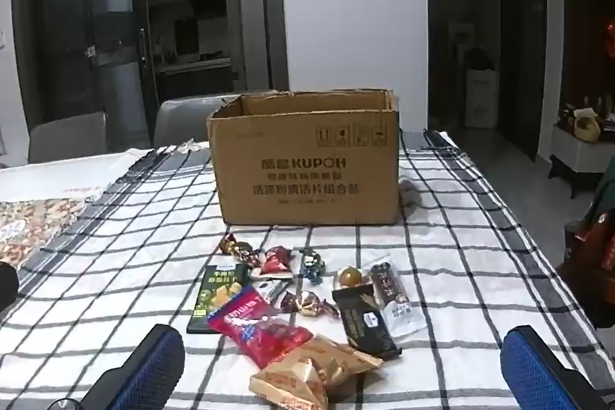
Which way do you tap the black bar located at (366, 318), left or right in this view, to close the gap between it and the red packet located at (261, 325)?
left
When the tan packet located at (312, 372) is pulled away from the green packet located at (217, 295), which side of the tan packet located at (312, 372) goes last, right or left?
left
